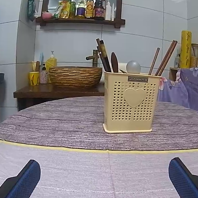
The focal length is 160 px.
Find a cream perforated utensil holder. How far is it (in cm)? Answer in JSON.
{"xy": [131, 102], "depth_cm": 39.8}
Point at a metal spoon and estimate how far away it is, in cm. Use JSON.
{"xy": [133, 67], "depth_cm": 37.9}
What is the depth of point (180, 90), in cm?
104.8
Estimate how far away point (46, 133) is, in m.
0.389
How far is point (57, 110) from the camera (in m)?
0.575
